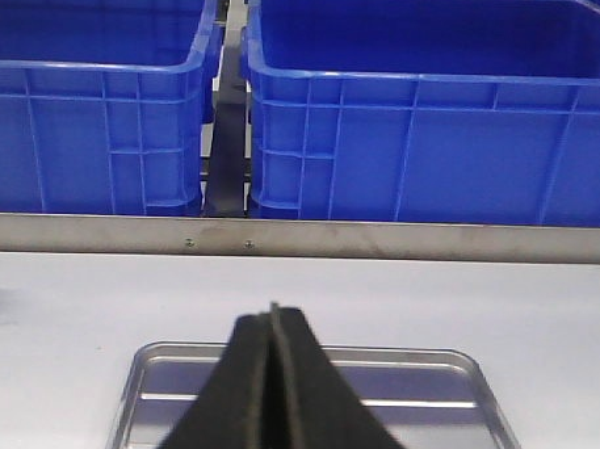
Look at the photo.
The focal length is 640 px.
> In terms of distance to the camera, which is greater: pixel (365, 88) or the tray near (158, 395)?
pixel (365, 88)
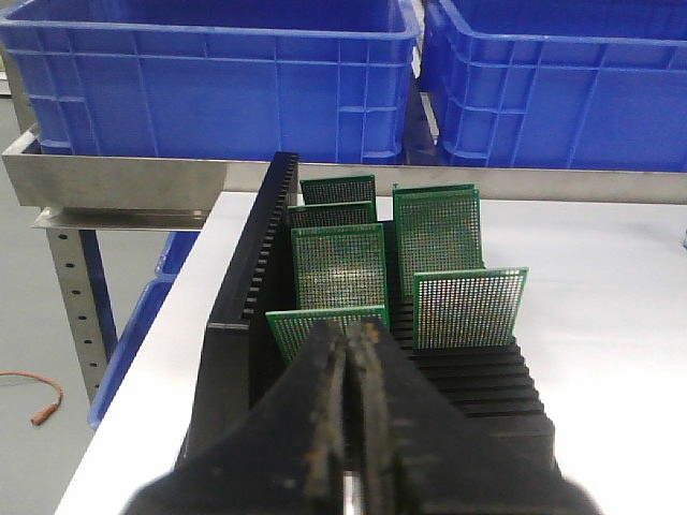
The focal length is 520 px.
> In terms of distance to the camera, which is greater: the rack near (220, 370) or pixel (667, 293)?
pixel (667, 293)
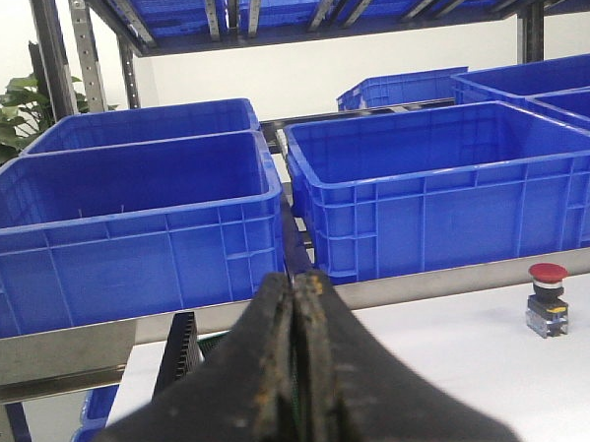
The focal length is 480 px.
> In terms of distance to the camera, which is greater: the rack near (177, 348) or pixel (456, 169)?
pixel (456, 169)
